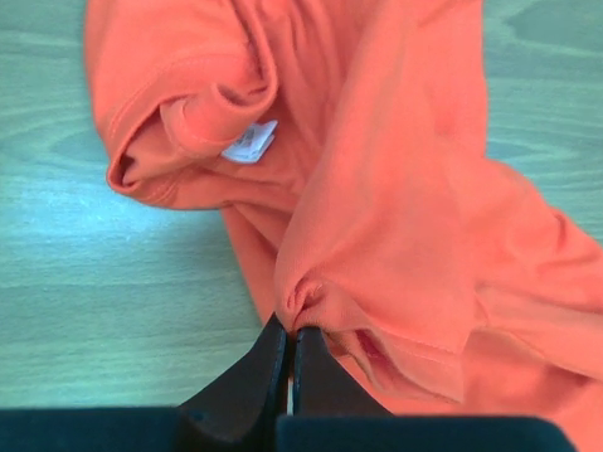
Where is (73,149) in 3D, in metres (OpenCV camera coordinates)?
(-0.108, -0.036, 0.238)

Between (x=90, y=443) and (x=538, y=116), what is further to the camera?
(x=538, y=116)

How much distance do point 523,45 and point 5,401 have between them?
32.6 centimetres

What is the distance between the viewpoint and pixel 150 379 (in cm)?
24.3

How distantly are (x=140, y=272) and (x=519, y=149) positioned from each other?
8.48 inches

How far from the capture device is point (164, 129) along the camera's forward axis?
0.22m

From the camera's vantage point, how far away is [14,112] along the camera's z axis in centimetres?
23.4

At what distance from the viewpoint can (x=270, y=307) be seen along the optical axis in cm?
24.5

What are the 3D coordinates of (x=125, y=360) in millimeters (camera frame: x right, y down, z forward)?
(-87, 67, 241)

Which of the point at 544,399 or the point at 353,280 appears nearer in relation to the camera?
the point at 353,280

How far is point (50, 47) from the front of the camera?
0.778ft

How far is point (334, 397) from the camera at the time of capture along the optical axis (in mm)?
82

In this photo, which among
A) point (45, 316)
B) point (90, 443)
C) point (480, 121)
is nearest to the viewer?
point (90, 443)

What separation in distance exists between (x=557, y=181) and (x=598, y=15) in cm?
9.9

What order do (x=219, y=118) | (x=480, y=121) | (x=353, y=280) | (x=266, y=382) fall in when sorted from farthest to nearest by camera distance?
(x=480, y=121) > (x=219, y=118) > (x=353, y=280) > (x=266, y=382)

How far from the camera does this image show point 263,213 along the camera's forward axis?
0.803 ft

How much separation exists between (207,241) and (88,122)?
0.257ft

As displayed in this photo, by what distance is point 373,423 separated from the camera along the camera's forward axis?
32 millimetres

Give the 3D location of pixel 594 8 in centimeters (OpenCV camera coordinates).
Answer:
(16.9, -12.5, 28.6)

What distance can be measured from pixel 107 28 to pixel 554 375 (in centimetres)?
28.7

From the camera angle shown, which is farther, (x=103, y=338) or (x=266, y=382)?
(x=103, y=338)

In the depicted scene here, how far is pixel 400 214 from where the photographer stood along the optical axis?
182 mm
